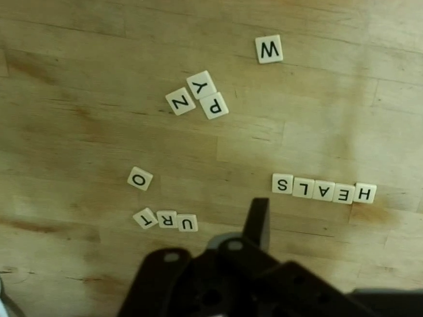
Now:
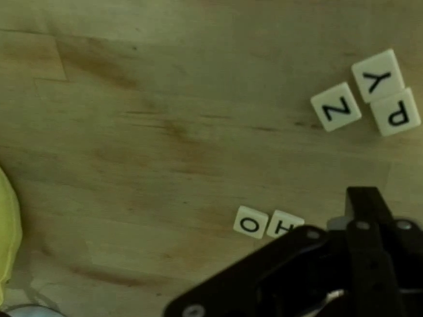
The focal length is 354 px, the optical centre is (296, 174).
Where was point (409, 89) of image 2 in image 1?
[219, 93]
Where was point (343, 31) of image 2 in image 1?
[180, 59]
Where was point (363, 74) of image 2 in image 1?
[192, 83]
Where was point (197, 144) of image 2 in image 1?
[97, 122]
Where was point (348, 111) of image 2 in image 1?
[187, 104]
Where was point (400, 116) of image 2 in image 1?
[216, 108]
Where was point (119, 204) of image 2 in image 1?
[40, 165]
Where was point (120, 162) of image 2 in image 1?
[43, 133]
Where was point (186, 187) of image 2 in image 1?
[90, 152]
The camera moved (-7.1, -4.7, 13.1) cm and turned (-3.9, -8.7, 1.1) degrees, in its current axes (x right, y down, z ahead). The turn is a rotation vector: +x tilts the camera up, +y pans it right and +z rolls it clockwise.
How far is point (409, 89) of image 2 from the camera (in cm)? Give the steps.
In image 1: (219, 93)
Lens distortion: small
Corrected for the turn = (219, 93) rotated by (3.9, 8.7, -1.1) degrees = (271, 70)
Shift in x = 271 − 409 = -138 px
Pixels from centre = 271 − 296 = -25 px
Depth = (focal length × move right − pixels from centre × move ahead) ÷ shift = (354 × (-7.1) − (-25) × 13.1) ÷ (-138) = (-2513.4 − (-327.5)) ÷ (-138) = -2185.9 ÷ (-138) = 15.8 cm
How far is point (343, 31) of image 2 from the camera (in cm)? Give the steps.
In image 1: (180, 59)
Lens distortion: small
Corrected for the turn = (180, 59) rotated by (3.9, 8.7, -1.1) degrees = (233, 38)
Shift in x = 233 − 343 = -110 px
Pixels from centre = 233 − 296 = -63 px
Depth = (focal length × move right − pixels from centre × move ahead) ÷ shift = (354 × (-7.1) − (-63) × 13.1) ÷ (-110) = (-2513.4 − (-825.3)) ÷ (-110) = -1688.1 ÷ (-110) = 15.3 cm
